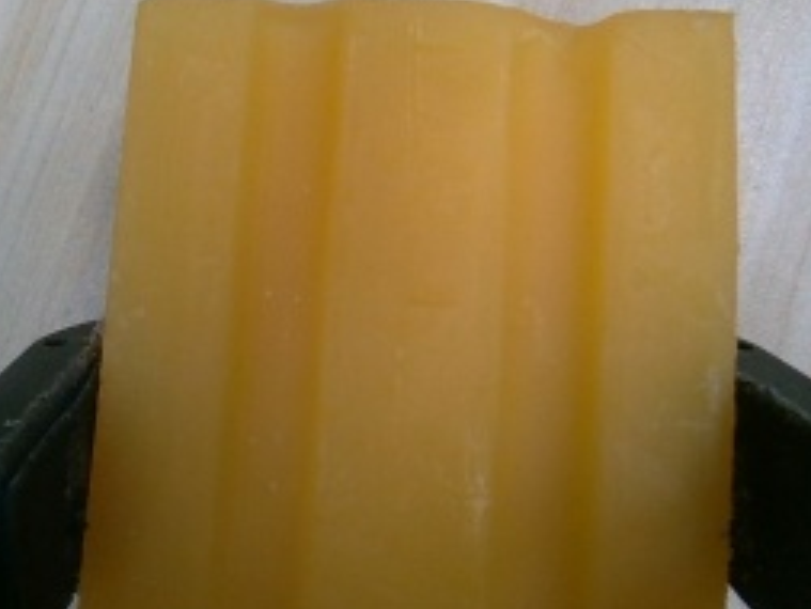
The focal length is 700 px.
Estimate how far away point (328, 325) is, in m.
0.080
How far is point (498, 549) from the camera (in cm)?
7.2
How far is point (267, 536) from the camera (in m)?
0.076
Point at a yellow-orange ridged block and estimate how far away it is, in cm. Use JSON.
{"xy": [411, 350], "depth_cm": 7.9}
